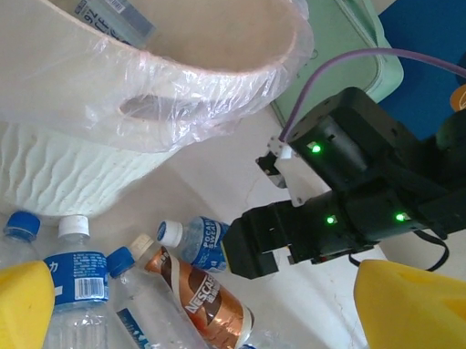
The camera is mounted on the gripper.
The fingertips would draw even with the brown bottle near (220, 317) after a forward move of 200mm.
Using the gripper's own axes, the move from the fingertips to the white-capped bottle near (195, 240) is 6mm to the left, 213mm down and 267mm forward.
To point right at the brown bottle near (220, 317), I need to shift 22mm to the right and 264mm down.
